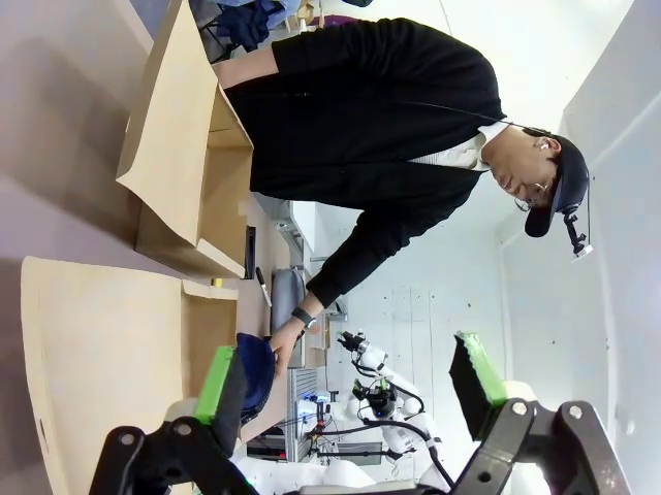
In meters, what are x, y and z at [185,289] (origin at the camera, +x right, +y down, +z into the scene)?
(-0.156, 0.039, 0.383)

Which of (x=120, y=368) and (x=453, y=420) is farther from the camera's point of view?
(x=453, y=420)

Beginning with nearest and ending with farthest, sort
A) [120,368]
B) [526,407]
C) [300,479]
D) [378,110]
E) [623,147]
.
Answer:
1. [526,407]
2. [120,368]
3. [378,110]
4. [300,479]
5. [623,147]

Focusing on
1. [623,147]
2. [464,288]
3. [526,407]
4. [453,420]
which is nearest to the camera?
[526,407]

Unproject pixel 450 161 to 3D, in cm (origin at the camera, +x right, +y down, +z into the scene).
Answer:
(26.2, -19.9, 76.9)

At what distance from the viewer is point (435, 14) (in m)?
2.356

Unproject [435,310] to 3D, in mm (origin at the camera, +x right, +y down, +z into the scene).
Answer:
(1132, 626, 3901)

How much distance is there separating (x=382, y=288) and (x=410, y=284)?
1.025 feet

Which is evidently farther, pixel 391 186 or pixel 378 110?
pixel 391 186

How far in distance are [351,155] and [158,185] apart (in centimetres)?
51.0

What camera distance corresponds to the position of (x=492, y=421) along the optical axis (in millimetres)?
99

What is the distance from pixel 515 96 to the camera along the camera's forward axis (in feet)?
8.286

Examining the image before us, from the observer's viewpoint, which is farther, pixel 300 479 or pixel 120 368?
pixel 300 479

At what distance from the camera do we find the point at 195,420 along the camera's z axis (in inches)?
3.81

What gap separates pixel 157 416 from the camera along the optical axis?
301 mm

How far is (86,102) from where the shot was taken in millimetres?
318

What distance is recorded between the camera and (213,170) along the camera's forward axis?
64.2cm

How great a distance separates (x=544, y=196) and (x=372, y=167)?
1.252ft

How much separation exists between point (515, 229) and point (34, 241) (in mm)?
3897

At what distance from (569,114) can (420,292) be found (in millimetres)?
2393

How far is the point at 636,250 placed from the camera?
5.467 feet

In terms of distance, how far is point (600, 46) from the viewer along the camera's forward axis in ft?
5.968

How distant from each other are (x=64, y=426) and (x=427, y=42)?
2.528ft
